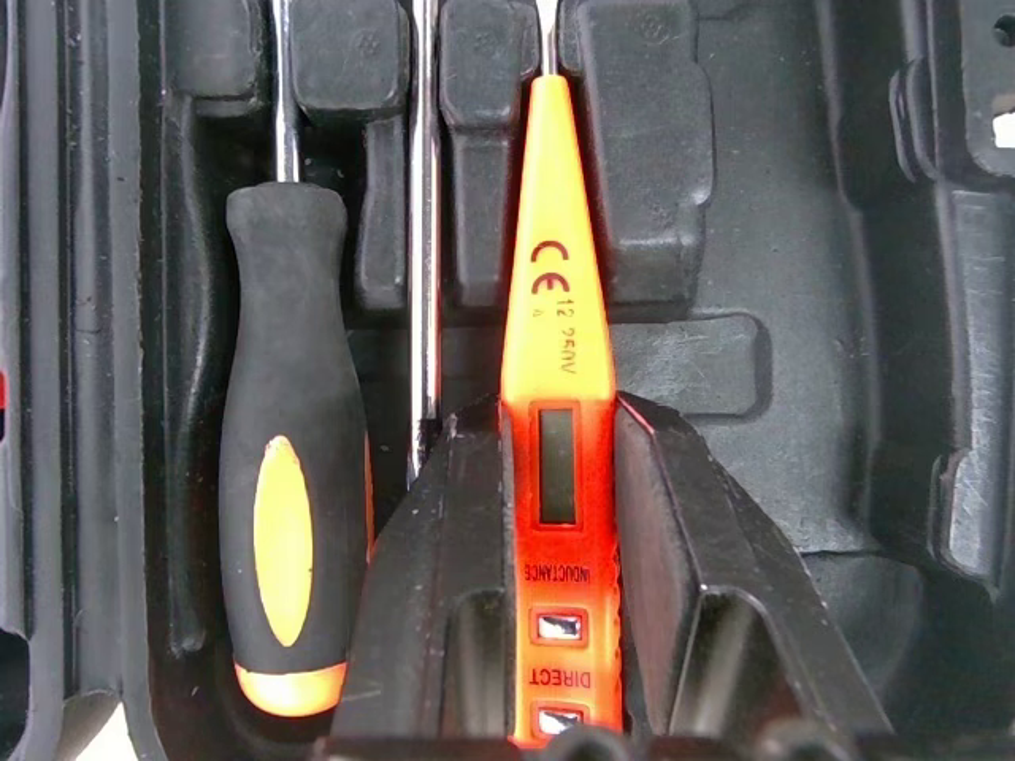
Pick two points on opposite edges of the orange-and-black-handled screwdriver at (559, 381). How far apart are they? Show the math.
Physical size ≈ 1.6 cm
Opposite edges: (501, 383), (614, 381)
Size in pixels = √((614 − 501)² + (383 − 381)²) = 113 px
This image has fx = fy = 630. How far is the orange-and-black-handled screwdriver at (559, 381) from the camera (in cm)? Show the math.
Depth = focal length × physical size / size in pixels = 630 × 1.6 / 113 = 8.9 cm
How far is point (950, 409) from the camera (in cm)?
10.1
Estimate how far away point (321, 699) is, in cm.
9.6
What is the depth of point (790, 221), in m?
0.114
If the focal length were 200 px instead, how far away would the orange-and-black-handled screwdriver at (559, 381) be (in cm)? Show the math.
Depth = focal length × physical size / size in pixels = 200 × 1.6 / 113 = 2.8 cm
